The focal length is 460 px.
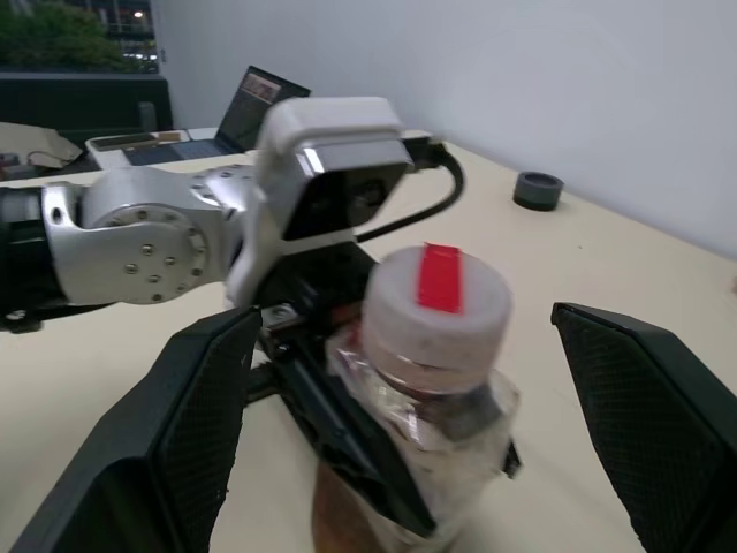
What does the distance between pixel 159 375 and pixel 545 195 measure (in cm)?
65.1

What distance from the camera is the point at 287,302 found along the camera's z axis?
0.185 m

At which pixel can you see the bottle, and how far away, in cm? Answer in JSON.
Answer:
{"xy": [428, 381], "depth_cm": 12.7}

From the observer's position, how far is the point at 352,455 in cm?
13.4

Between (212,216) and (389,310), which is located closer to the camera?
(389,310)

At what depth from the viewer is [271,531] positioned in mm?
236

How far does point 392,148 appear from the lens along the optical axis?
6.05 inches

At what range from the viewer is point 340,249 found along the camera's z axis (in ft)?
0.651

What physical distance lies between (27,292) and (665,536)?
0.242 meters

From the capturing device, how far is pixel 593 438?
0.088 meters

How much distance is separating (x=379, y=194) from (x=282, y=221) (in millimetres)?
37

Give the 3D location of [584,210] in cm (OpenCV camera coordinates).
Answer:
(32.5, -9.7, 66.7)

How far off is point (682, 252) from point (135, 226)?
633 millimetres

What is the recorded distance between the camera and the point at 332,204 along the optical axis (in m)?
0.159

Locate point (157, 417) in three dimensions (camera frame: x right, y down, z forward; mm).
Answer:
(-28, 19, 62)

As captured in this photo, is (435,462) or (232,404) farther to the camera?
(435,462)

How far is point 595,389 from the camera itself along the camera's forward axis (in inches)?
3.42
